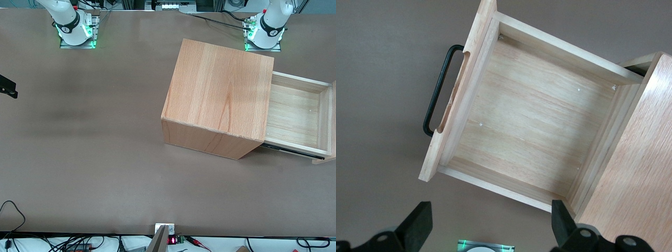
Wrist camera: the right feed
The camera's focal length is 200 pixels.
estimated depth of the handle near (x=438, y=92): 14.5 inches
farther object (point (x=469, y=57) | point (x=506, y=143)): Point (x=506, y=143)
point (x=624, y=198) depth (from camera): 12.9 inches
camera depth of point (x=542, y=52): 15.6 inches
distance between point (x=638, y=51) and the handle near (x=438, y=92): 23.5 inches
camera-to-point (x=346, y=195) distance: 26.3 inches
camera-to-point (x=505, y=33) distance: 14.7 inches
